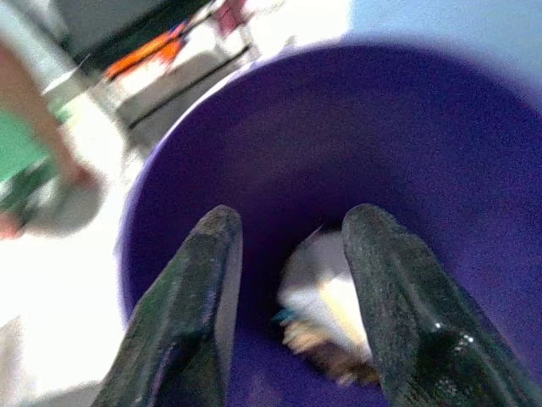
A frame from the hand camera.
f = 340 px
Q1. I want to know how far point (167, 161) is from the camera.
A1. I'd estimate 25.5 centimetres.

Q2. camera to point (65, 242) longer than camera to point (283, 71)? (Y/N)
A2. Y.

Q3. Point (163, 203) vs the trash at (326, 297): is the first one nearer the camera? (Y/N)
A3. Y.

